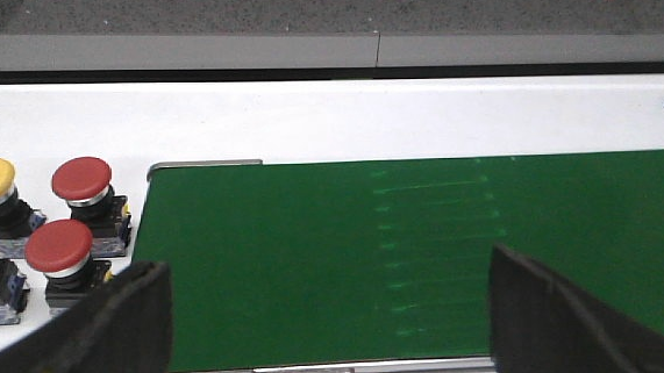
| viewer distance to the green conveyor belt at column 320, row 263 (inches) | 13 |
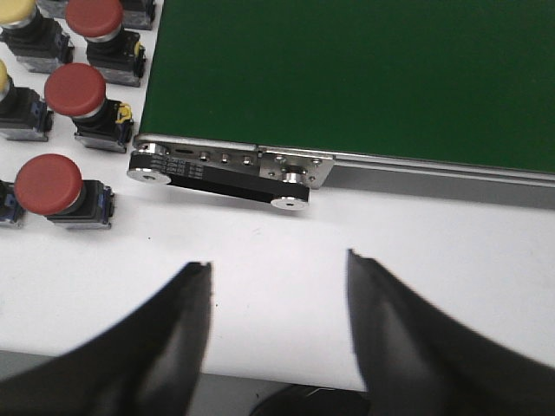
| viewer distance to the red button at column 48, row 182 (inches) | 10 |
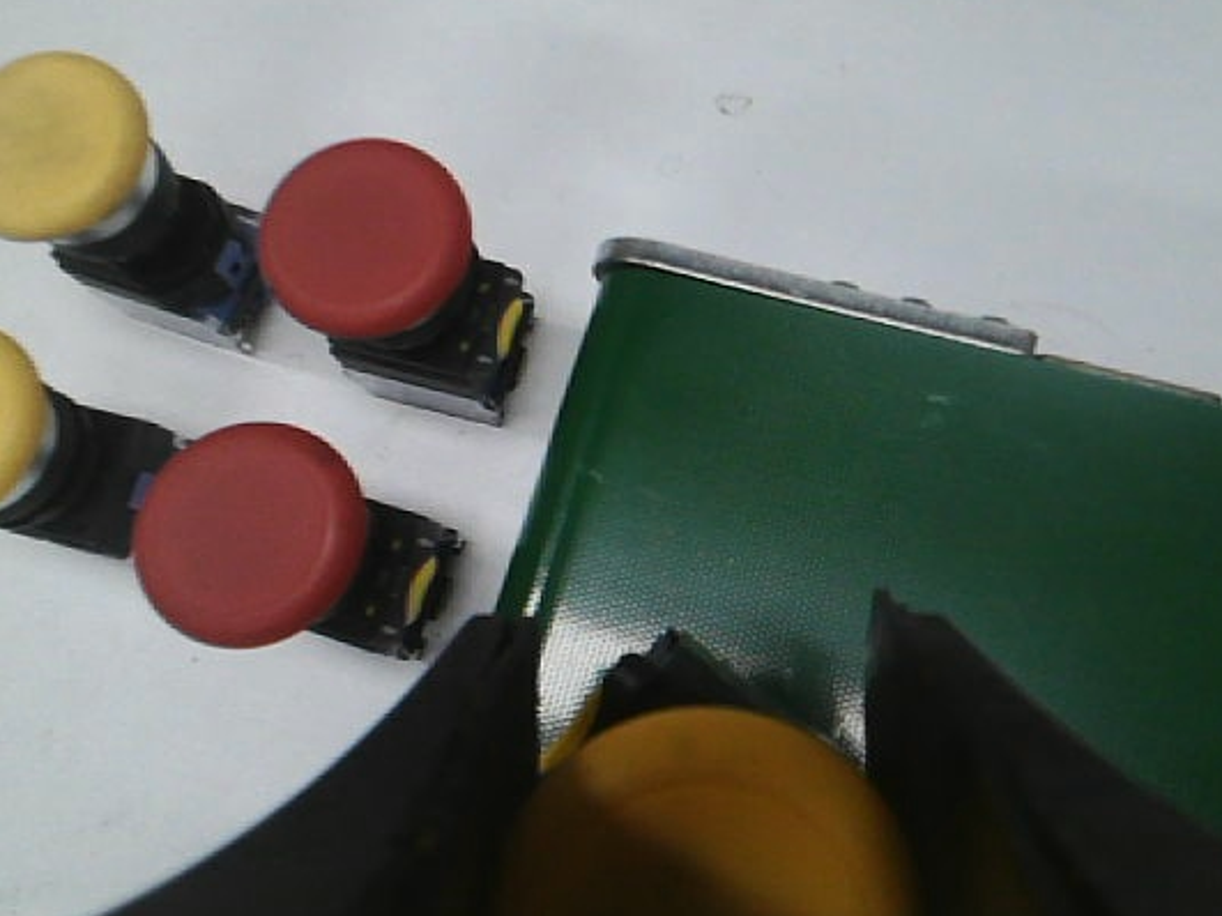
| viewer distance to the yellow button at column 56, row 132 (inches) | 8 |
